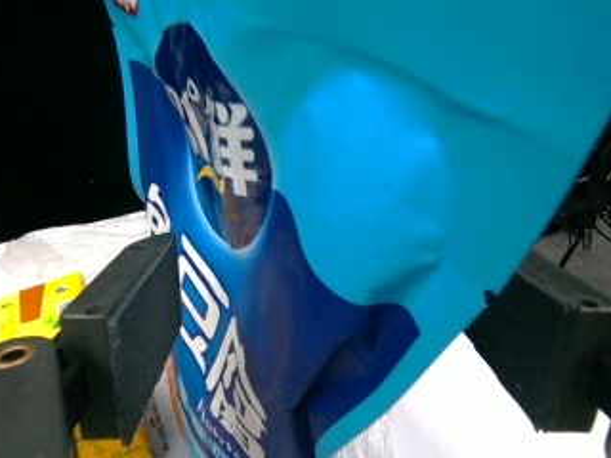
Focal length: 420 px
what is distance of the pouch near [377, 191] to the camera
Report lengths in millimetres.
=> 67 mm
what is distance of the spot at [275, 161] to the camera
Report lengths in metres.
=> 0.079 m
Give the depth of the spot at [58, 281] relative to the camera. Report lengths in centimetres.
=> 19.7 cm
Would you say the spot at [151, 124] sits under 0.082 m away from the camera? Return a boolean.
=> false
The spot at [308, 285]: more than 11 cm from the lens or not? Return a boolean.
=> false
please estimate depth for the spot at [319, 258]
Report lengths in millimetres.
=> 68 mm
